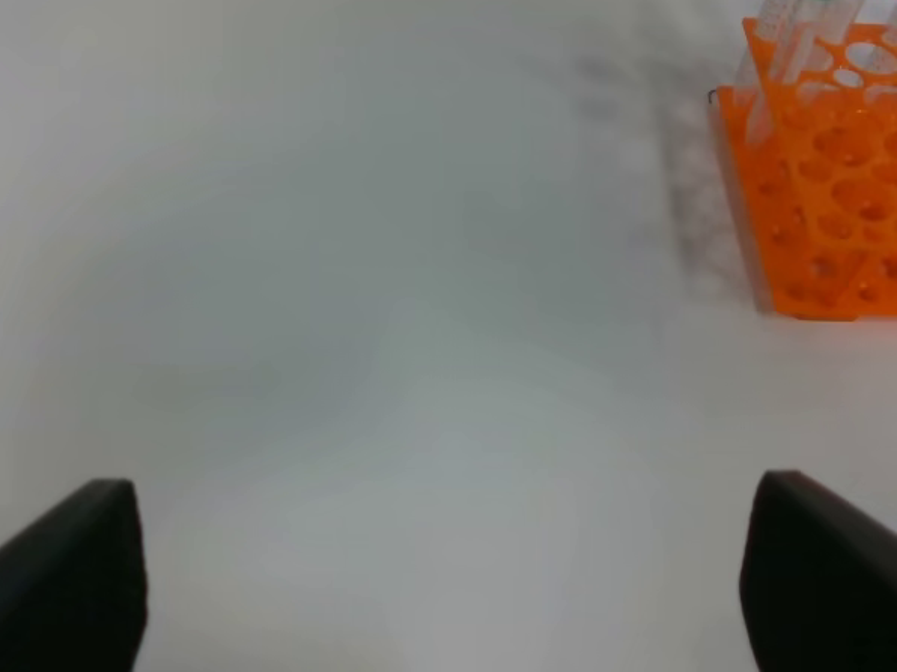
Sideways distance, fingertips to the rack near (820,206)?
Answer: 0.196 m right
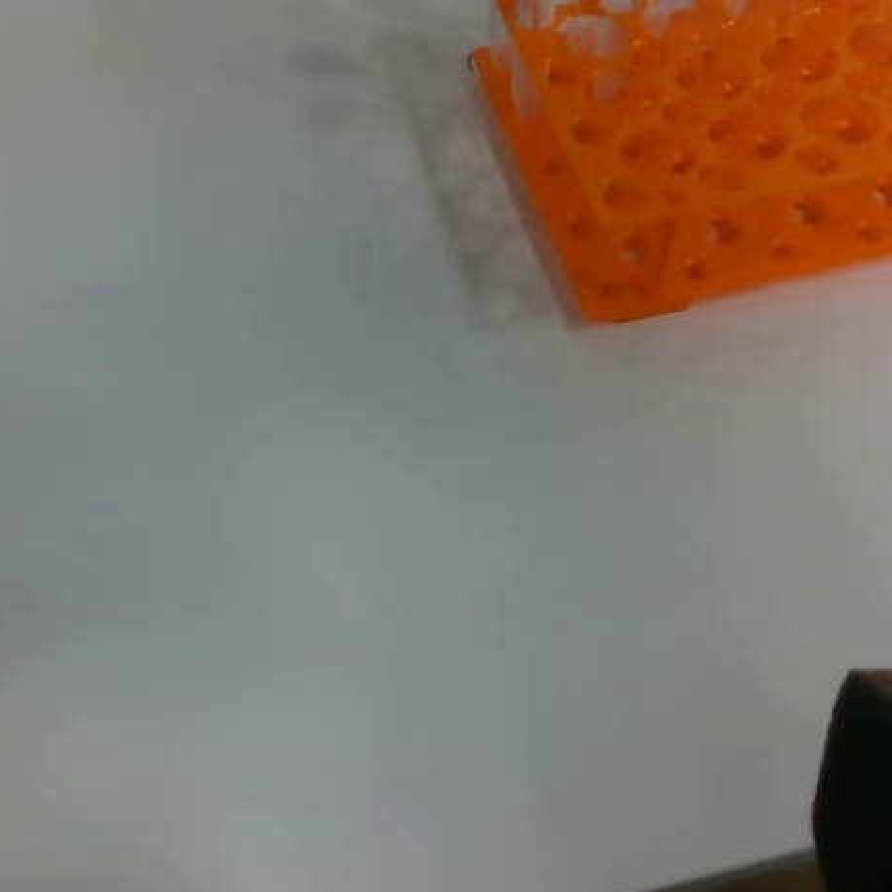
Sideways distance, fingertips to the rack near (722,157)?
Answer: 0.147 m right
